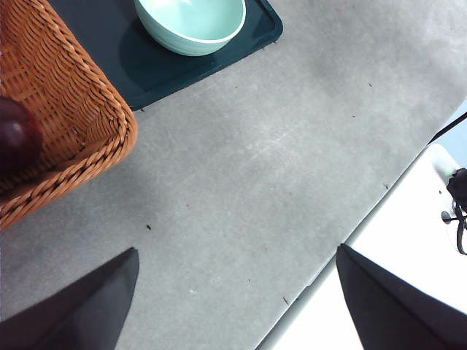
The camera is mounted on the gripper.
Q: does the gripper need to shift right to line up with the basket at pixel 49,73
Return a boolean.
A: False
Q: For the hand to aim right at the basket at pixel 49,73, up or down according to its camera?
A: up
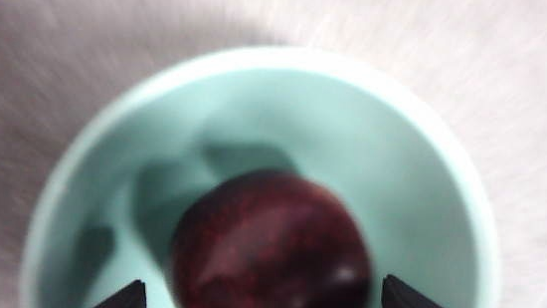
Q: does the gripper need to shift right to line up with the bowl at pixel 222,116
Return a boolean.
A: False
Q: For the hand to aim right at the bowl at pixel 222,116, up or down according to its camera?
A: up
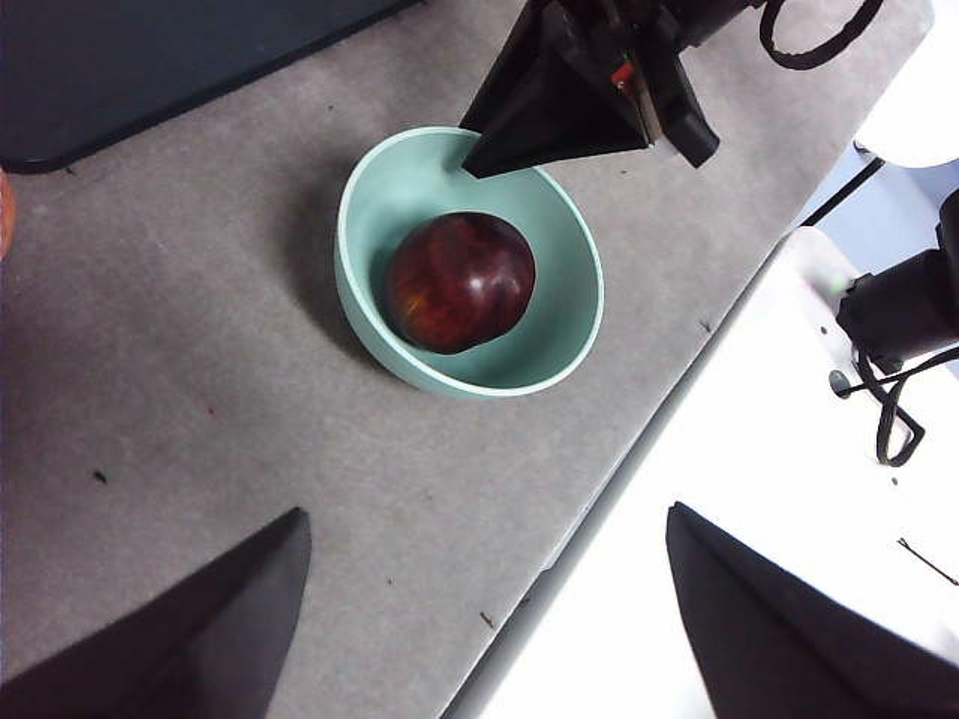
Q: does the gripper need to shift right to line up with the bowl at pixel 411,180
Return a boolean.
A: False
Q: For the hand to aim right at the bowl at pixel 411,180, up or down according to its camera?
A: up
